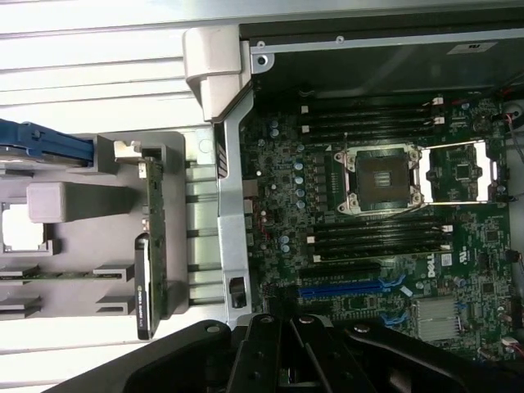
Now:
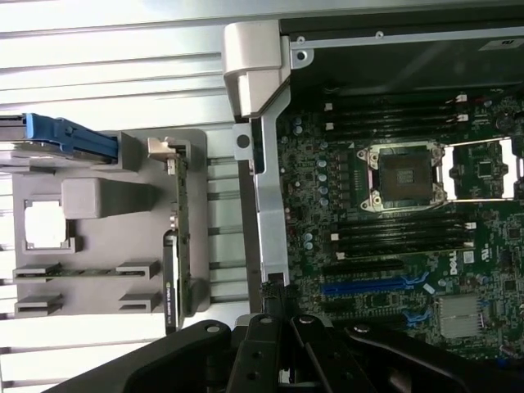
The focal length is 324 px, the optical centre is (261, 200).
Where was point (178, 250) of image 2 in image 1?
[150, 254]
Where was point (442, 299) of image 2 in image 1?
[419, 301]
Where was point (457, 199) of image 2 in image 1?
[434, 202]
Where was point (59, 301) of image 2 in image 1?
[37, 304]
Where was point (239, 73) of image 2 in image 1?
[200, 78]
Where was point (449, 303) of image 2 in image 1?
[426, 305]
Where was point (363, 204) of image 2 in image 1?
[341, 206]
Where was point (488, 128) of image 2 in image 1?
[465, 130]
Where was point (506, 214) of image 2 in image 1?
[484, 217]
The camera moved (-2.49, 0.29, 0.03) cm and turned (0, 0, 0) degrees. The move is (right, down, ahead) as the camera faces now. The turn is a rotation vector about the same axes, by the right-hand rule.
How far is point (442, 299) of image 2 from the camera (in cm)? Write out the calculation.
Same point in image 1: (419, 301)
Lens distortion: small
Corrected for the turn = (419, 301) rotated by (0, 0, 0) degrees = (419, 301)
Parallax in x = 419 - 442 = -23 px
Pixels from centre = 419 - 261 = 158 px
Depth = (focal length * move right - pixels from centre * move ahead) / parallax = (324 * (-2.49) - 158 * 0.03) / (-23) = (-806.76 - 4.74) / (-23) = -811.5 / (-23) = 35.3 cm
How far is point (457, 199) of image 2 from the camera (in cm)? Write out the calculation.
Same point in image 1: (434, 202)
Lens distortion: small
Corrected for the turn = (434, 202) rotated by (0, 0, 0) degrees = (434, 202)
Parallax in x = 434 - 457 = -23 px
Pixels from centre = 434 - 261 = 173 px
Depth = (focal length * move right - pixels from centre * move ahead) / parallax = (324 * (-2.49) - 173 * 0.03) / (-23) = (-806.76 - 5.19) / (-23) = -811.95 / (-23) = 35.3 cm
